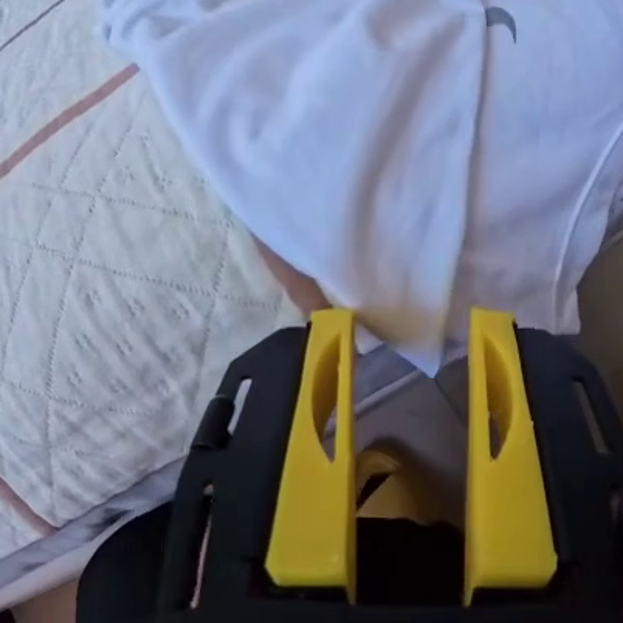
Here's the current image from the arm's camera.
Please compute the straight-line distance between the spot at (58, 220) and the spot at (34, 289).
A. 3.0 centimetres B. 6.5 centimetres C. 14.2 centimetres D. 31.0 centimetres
A
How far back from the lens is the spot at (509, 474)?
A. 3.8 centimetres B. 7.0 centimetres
B
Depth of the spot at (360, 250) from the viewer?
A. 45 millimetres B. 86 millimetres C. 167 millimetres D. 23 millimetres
C
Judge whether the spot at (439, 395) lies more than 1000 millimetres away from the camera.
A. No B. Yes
A
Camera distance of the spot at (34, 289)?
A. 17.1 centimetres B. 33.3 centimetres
A
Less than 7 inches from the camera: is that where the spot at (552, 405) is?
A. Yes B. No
A
